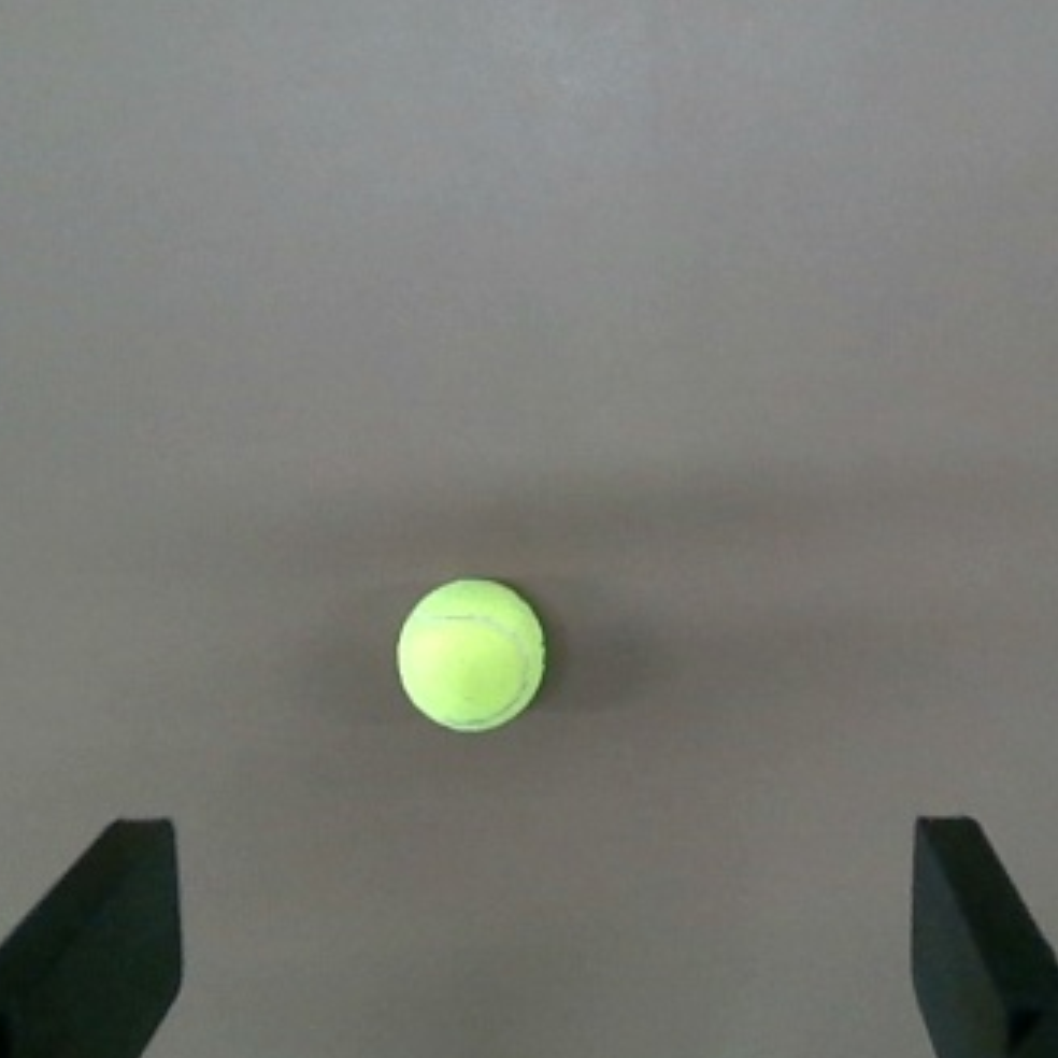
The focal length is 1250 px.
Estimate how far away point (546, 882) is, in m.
0.62
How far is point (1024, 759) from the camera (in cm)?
61.4
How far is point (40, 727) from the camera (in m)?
0.60
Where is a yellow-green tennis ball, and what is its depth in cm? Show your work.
Location: (472, 649)
Endpoints: (470, 582), (470, 730)
Span in pixels = 730 − 582 = 148 px
Physical span ≈ 6.5 cm
Distance from the camera = focal length × physical span / span in pixels = 1250 × 6.5 / 148 = 54.9 cm
